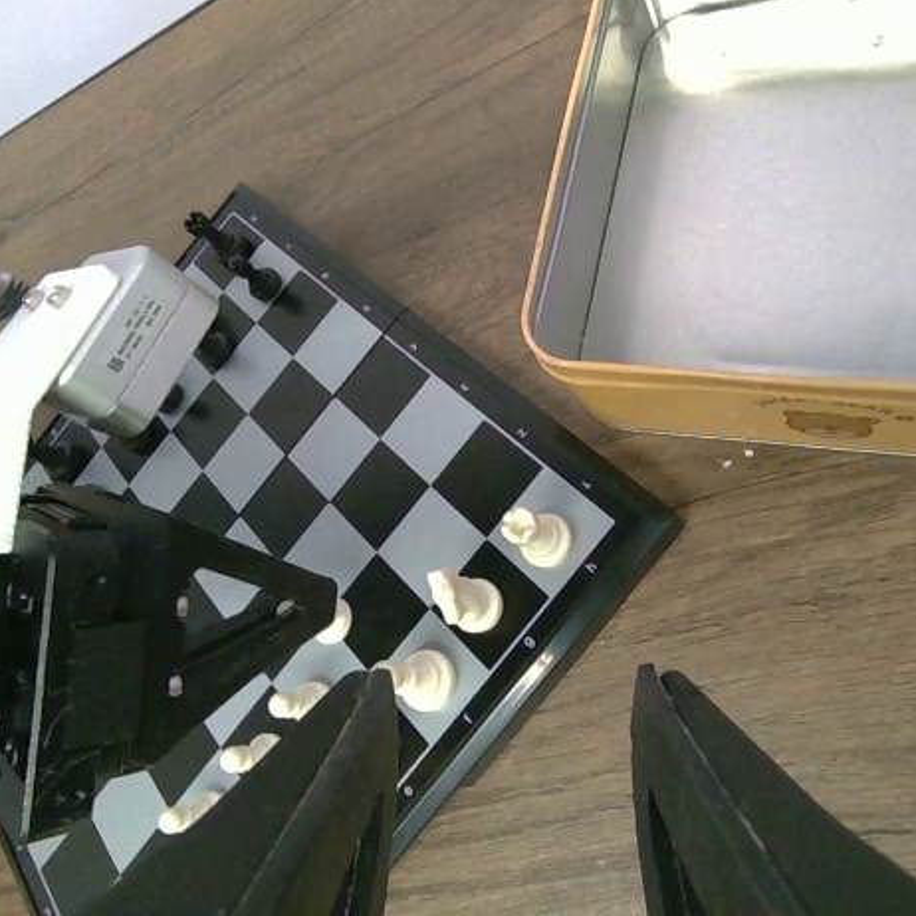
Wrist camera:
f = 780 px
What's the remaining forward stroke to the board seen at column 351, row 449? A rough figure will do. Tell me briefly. 20 centimetres.
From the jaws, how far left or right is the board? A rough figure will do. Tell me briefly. Maybe 6 centimetres to the left.
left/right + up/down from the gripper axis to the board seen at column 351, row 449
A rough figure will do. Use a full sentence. Move the gripper 6 centimetres to the left and 6 centimetres down.
